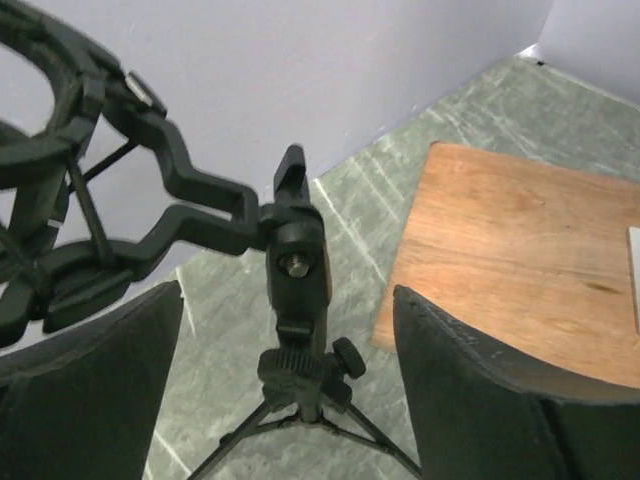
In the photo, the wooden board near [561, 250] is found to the right of the gripper.
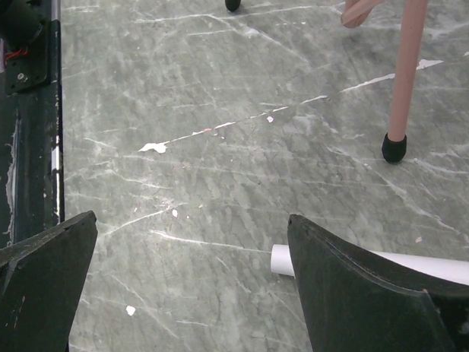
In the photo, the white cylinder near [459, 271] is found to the right of the gripper.
